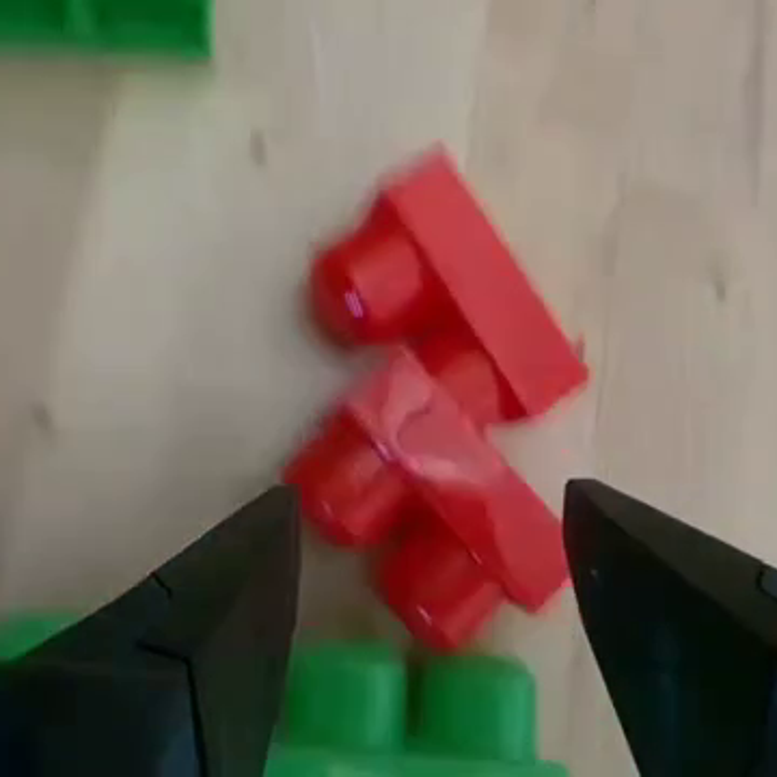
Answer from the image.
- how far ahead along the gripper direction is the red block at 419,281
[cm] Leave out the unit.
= 5.4
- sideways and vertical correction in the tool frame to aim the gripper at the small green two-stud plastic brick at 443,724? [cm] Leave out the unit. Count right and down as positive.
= (0.7, 5.8)
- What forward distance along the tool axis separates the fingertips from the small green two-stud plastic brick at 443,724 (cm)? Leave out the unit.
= 1.3
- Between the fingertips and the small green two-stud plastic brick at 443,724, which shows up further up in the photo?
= The fingertips.
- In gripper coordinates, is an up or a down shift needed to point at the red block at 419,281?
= up
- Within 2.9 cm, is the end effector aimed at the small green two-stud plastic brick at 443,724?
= No.
